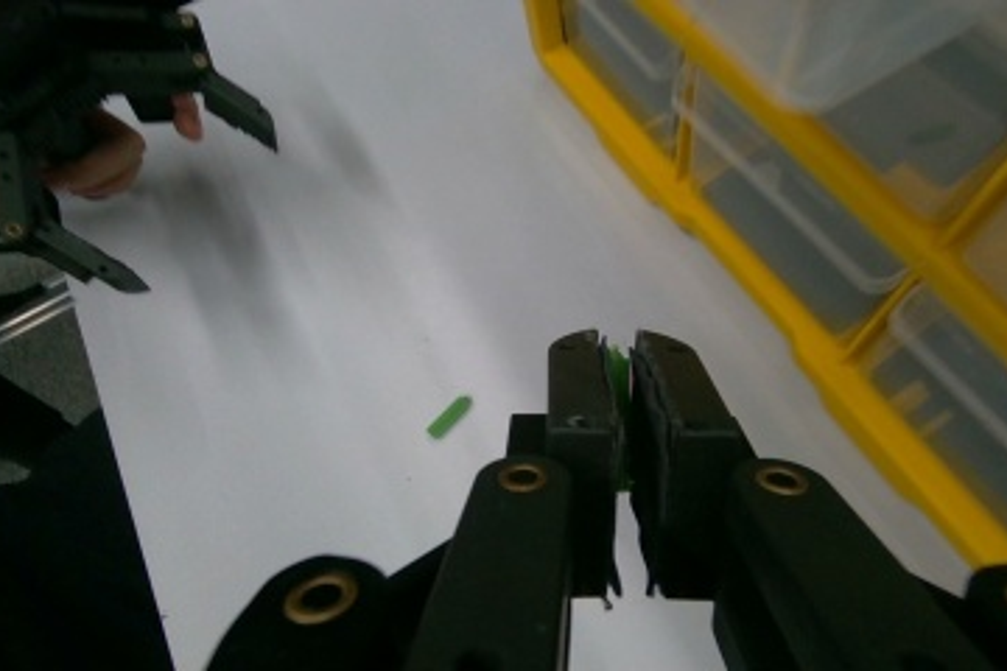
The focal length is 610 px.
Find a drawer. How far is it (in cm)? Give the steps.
Pixel: (751, 174)
Opposite edges: (683, 115), (875, 307)
Apparent size = √((875 − 683)² + (307 − 115)²) = 272 px
Real size ≈ 10.5 cm
Depth = focal length × real size ÷ apparent size = 610 × 10.5 ÷ 272 = 23.5 cm
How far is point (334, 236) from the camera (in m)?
0.362
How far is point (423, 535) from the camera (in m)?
0.286
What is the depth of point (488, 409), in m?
0.306
